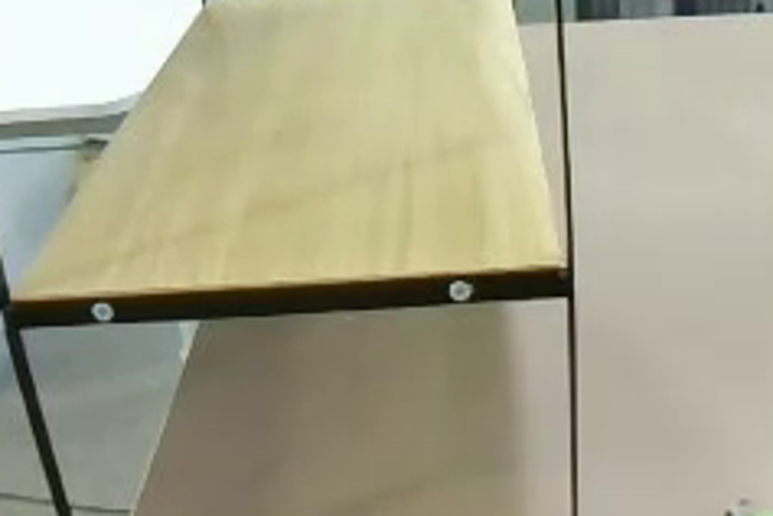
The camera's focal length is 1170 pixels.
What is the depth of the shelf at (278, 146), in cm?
51.5
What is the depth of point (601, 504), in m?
0.52
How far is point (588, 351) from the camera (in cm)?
63.1
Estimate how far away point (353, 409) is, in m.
0.61
